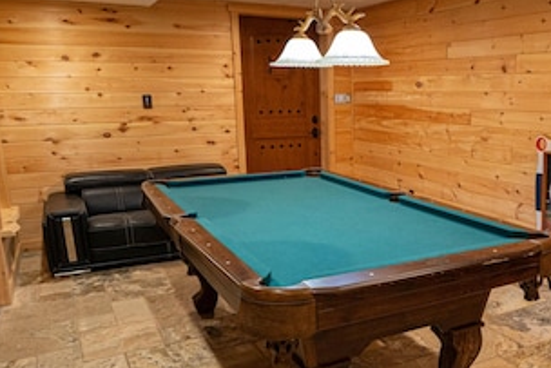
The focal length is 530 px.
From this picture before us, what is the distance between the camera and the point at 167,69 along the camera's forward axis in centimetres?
577

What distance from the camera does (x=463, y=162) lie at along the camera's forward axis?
4521mm

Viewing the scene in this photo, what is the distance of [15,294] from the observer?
434cm

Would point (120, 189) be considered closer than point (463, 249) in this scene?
No

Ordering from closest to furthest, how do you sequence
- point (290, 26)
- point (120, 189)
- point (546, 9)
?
point (546, 9) → point (120, 189) → point (290, 26)

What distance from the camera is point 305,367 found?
1.98 metres

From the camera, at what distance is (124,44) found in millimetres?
5624

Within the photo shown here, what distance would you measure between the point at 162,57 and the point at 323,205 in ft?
10.8

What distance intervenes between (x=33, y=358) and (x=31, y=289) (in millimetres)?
1289

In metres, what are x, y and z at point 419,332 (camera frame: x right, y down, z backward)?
(0.92, 0.94, -3.18)

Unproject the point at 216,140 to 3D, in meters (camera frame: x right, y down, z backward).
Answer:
(-0.57, -0.45, -6.00)

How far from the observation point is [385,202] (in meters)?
3.06

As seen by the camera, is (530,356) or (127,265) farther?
(127,265)

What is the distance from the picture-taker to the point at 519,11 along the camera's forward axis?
3791 millimetres

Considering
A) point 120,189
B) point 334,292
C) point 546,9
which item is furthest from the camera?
point 120,189

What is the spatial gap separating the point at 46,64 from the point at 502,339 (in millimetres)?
4642

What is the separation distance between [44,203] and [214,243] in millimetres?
3438

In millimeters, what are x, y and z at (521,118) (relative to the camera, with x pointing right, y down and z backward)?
(1893, -511, -3822)

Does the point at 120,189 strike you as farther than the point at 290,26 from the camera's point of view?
No

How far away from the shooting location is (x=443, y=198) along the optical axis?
15.8ft

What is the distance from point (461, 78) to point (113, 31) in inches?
130

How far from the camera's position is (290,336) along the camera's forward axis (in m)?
1.70

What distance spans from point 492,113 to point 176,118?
3230 millimetres
